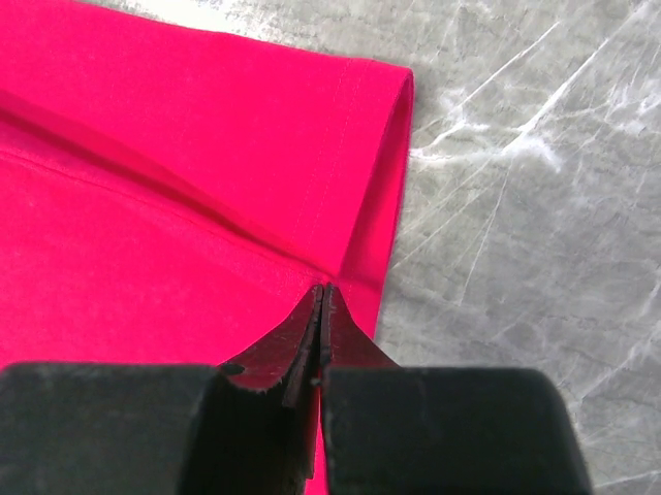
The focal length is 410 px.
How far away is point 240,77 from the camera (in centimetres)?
16.3

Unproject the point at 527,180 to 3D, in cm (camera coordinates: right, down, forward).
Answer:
(7.6, -2.6, 16.2)

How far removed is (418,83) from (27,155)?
178mm

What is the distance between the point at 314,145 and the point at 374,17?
0.175ft

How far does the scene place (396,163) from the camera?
164mm

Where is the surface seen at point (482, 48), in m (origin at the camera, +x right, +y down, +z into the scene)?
(0.054, -0.074, 0.152)

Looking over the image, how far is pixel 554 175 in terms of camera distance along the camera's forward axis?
0.16 metres

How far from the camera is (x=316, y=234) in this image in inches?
6.77

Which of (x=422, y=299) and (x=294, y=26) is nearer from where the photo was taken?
(x=294, y=26)

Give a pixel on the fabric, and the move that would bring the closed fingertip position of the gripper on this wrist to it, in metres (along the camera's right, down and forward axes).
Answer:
(155,206), offset (-0.078, -0.036, 0.035)

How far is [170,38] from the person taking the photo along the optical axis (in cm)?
16.3

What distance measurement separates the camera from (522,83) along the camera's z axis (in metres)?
0.15

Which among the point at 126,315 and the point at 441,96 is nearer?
the point at 441,96

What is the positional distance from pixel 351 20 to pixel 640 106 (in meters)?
0.11

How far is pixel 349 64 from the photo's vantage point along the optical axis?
15.7 cm

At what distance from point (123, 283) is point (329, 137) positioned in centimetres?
12.2

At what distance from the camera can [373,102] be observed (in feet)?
0.52
